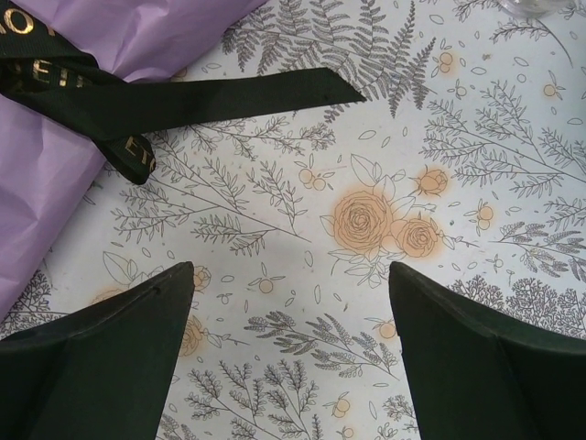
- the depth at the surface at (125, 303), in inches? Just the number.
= 3.8
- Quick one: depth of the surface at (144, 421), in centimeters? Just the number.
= 10.2
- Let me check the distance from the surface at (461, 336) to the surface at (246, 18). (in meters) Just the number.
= 0.225
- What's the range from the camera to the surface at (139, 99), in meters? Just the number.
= 0.185
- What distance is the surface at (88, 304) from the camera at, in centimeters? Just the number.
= 22.8
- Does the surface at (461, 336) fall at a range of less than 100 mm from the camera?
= Yep
